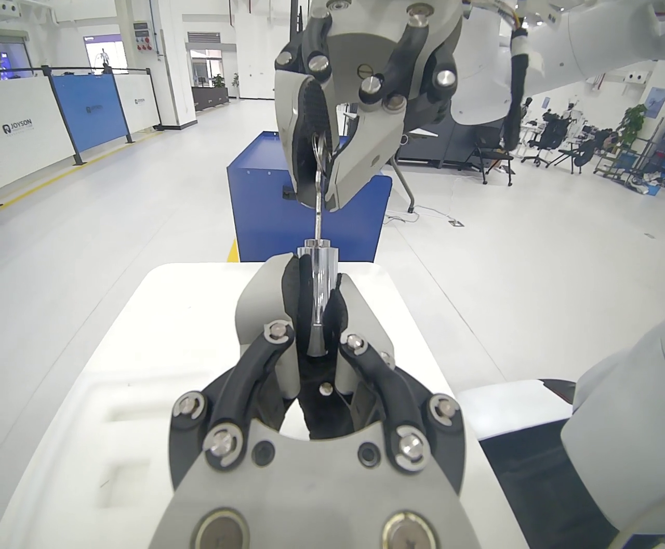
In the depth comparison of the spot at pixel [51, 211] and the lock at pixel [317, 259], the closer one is the lock at pixel [317, 259].
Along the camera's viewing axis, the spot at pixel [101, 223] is 1.97 m out.
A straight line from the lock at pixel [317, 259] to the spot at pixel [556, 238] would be 3.34 m long.
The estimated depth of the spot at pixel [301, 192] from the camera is 0.12 m.
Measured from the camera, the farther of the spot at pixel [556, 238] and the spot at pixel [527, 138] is the spot at pixel [527, 138].
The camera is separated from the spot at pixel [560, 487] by 0.51 m.
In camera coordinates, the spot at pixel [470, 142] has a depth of 3.90 m.
